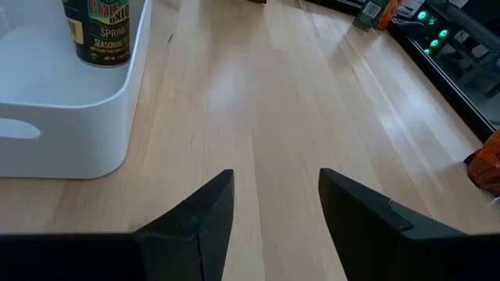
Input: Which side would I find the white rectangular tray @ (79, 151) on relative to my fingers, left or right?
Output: The white rectangular tray @ (79, 151)? left.
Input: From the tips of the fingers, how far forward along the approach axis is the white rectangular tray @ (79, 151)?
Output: Approx. 0.048m.
